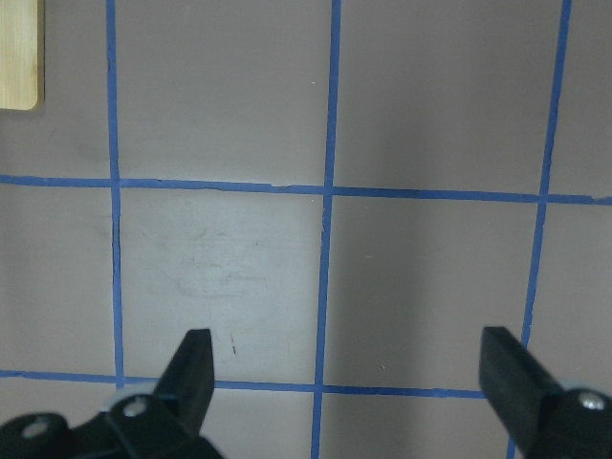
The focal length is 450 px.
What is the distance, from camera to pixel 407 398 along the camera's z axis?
0.534 meters

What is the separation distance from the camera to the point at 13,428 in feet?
0.301

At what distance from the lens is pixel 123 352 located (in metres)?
0.530

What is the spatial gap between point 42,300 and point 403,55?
493 mm

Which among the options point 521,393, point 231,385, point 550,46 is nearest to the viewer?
point 521,393

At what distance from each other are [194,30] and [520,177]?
386 millimetres

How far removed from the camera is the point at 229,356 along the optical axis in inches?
20.83

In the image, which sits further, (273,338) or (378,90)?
(273,338)

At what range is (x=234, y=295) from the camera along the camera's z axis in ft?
1.698

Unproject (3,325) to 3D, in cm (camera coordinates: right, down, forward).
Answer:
(-36.8, 11.6, 52.7)

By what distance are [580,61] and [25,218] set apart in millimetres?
634

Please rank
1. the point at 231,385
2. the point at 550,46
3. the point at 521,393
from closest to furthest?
the point at 521,393, the point at 550,46, the point at 231,385

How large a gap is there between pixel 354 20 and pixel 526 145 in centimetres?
22.9

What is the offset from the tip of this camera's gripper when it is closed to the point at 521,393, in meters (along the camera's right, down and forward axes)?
(0.042, 0.004, -0.045)

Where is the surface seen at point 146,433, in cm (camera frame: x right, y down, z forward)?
(-3.3, 4.1, 8.9)

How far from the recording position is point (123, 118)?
488mm

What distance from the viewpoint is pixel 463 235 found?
0.502m

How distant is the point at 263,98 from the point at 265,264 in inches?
7.25

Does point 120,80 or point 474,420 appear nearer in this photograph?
point 120,80

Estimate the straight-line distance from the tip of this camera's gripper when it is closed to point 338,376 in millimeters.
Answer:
397

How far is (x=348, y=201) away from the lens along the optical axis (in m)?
0.498

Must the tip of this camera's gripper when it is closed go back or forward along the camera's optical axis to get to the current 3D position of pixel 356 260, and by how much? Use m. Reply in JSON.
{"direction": "forward", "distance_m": 0.350}

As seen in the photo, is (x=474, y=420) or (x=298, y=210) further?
(x=474, y=420)

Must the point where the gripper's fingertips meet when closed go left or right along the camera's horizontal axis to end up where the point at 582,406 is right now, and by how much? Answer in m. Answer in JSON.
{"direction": "right", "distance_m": 0.047}

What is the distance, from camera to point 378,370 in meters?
0.529

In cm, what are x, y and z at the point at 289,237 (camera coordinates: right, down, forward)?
(-2.8, 1.1, 50.6)

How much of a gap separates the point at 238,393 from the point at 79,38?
1.429 ft
